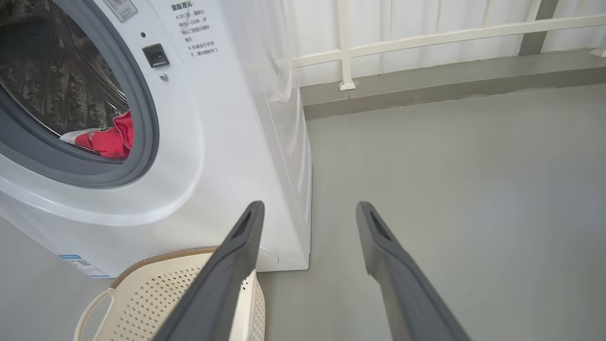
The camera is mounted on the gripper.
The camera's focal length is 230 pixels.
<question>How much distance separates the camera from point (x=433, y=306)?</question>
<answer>About 6.2 cm from the camera.</answer>
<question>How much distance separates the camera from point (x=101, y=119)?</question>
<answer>About 60.6 cm from the camera.</answer>
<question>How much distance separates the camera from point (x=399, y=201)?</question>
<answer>About 65.1 cm from the camera.</answer>
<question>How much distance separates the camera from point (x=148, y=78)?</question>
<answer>About 27.1 cm from the camera.</answer>
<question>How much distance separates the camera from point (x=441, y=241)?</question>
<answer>About 53.9 cm from the camera.</answer>
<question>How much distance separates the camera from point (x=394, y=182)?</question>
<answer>About 70.9 cm from the camera.</answer>
